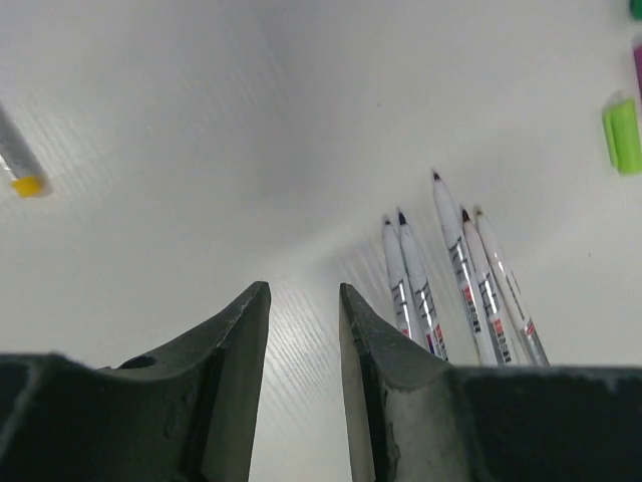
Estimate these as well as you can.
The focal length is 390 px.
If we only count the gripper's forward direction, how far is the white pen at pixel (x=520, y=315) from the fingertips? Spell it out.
thirty-six millimetres

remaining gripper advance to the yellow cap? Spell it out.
fifty-three millimetres

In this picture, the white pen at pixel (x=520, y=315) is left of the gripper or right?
right

